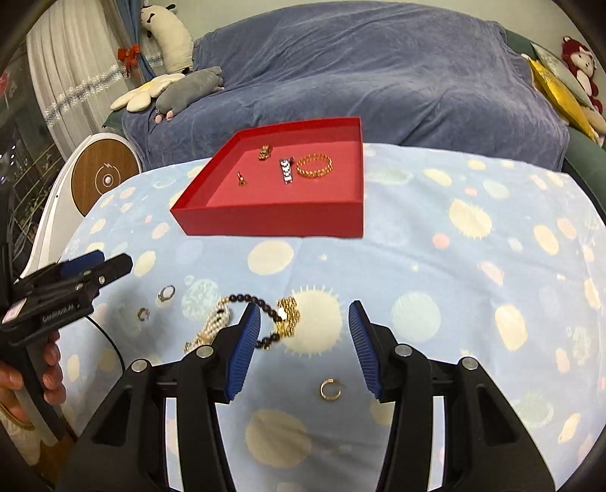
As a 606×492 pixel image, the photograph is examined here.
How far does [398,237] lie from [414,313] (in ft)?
0.286

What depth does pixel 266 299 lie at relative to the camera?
0.705 ft

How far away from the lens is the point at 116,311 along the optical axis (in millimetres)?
232

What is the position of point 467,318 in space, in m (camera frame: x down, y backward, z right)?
(0.065, -0.161, 0.145)

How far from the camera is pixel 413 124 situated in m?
0.658

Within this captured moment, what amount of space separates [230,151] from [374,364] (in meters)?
0.419

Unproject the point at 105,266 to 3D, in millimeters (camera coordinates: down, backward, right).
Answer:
(16, -129, -150)

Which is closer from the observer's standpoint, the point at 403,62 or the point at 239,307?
the point at 239,307

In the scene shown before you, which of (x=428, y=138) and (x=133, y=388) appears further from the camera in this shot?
(x=428, y=138)

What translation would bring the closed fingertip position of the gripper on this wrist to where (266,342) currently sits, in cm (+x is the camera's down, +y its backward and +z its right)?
(4.7, -5.8, -3.2)

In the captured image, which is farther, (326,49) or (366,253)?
(326,49)

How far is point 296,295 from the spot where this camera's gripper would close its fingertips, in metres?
0.085

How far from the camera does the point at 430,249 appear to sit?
0.216 metres

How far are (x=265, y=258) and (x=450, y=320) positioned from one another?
19.5cm

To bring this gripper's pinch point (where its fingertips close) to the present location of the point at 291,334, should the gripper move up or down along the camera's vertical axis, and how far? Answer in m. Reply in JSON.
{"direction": "down", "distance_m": 0.039}

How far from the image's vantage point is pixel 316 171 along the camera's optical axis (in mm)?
325

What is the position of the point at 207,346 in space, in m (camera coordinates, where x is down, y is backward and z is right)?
(0.039, -0.079, -0.037)

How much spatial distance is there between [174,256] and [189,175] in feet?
0.755

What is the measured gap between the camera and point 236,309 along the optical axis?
0.213 m

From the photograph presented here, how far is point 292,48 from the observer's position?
87.9 centimetres

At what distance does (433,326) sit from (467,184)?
0.230 meters

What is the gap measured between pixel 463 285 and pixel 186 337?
0.275 meters

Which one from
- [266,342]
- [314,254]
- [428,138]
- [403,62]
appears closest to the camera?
[266,342]

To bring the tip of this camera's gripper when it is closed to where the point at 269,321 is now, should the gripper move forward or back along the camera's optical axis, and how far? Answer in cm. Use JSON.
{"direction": "forward", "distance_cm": 7.1}

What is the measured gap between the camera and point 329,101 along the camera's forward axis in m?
0.705

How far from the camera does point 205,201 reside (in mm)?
338

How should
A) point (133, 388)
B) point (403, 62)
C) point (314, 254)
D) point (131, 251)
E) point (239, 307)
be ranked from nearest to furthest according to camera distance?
point (133, 388), point (239, 307), point (314, 254), point (131, 251), point (403, 62)
